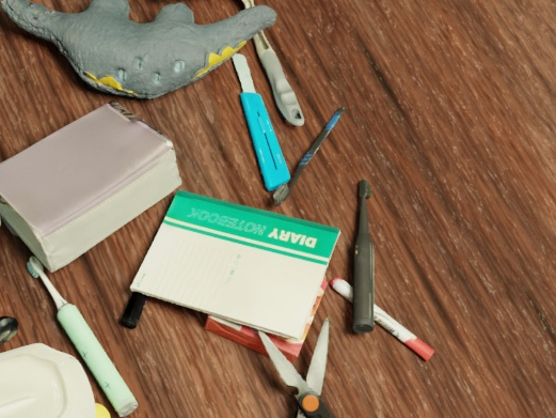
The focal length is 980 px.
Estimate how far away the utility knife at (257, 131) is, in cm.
127.0
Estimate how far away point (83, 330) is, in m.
1.130
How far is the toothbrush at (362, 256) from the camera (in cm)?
118.8
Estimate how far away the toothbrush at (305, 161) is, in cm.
124.2
